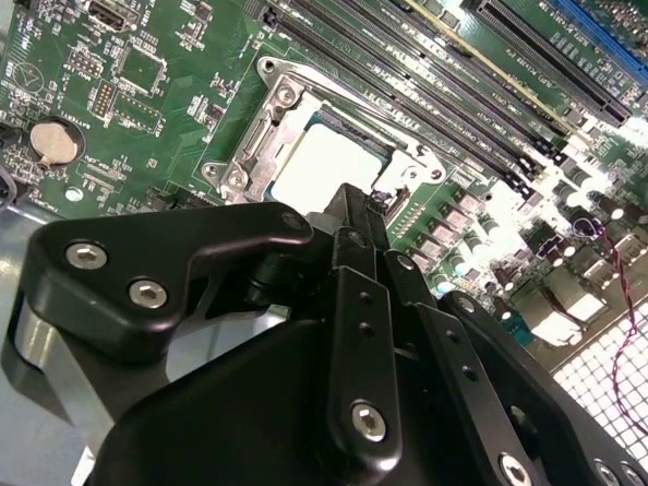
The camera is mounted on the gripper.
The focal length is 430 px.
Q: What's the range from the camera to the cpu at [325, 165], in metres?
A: 0.198 m
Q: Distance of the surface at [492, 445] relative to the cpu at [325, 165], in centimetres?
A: 14.8 cm
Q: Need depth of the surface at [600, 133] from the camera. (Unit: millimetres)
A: 204 mm
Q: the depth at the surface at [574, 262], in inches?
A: 9.3 in
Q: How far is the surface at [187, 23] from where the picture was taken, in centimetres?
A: 17.2 cm
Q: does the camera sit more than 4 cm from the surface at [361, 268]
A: Yes
